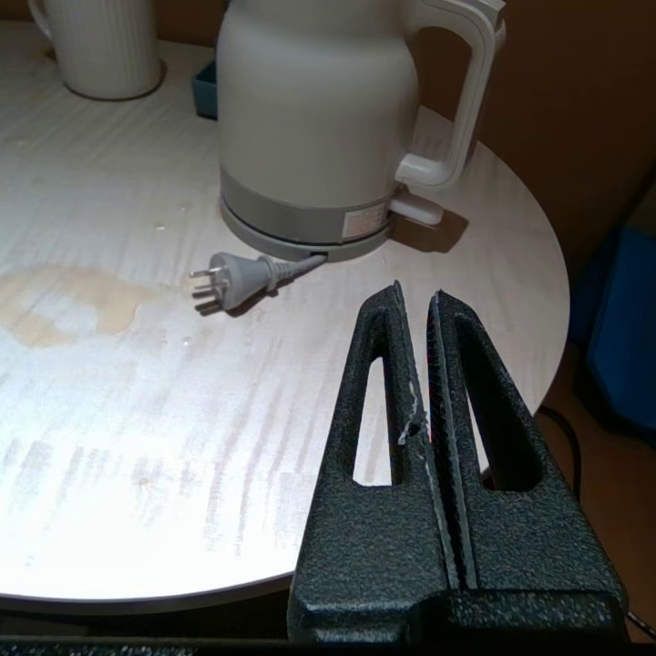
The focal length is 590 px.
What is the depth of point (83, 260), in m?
0.408
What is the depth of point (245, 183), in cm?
40.5
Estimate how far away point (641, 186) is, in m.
0.809
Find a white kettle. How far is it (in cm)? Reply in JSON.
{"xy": [315, 65], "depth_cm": 33.3}
